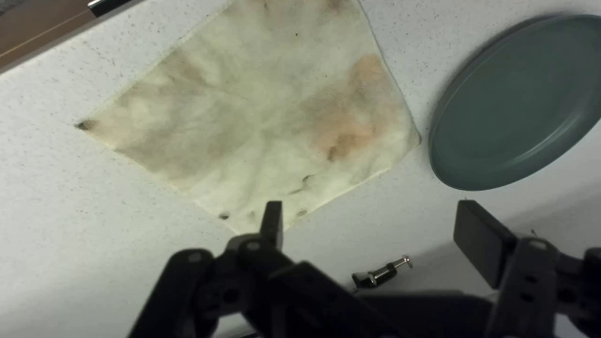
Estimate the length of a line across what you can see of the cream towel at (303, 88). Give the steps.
Physical size ≈ 28.8 cm
Opposite edges: (176, 188), (373, 35)
Size in pixels = √((373 - 176)² + (188 - 35)²) = 249 px
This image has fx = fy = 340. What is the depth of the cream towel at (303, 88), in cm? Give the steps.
Depth = focal length · physical size / size in pixels = 340 · 28.8 / 249 = 39.3 cm
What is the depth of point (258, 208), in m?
0.484
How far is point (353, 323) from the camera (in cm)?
7.4
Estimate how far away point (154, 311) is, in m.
0.088
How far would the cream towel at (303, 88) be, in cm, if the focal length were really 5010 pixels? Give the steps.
Depth = focal length · physical size / size in pixels = 5010 · 28.8 / 249 = 579.5 cm
